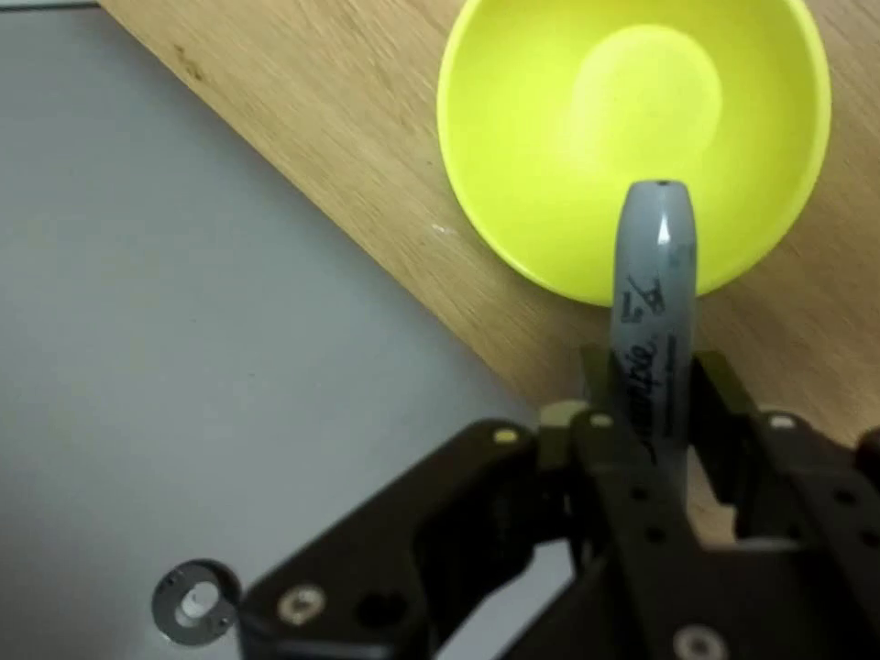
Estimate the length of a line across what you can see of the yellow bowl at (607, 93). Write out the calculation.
Physical span ≈ 16.7 cm
Opposite edges: (442, 152), (823, 152)
Span in pixels = 823 - 442 = 381 px
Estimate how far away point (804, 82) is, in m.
0.269
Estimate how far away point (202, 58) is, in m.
0.427
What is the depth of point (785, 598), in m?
0.086
